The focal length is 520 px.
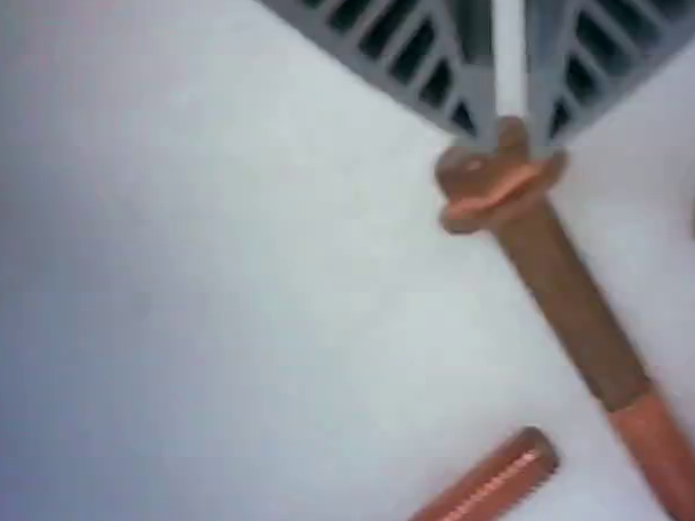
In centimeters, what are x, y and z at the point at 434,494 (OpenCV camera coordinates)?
(2.6, 7.1, 16.0)

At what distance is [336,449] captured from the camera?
0.528 feet

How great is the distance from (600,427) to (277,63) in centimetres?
17.1

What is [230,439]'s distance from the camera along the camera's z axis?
159mm

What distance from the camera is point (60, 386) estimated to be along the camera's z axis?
16.0 centimetres

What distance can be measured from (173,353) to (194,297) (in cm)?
1.9

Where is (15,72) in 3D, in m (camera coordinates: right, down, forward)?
(-0.121, -0.069, 0.187)

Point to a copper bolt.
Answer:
(569, 313)

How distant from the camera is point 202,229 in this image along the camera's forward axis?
17.7 cm

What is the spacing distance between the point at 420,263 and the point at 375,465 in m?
0.067

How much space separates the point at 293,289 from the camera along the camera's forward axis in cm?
17.4

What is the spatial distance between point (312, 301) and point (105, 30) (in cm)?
13.0

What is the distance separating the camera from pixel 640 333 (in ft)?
0.588

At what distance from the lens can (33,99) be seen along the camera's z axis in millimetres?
185

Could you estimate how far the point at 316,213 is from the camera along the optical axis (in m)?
0.182
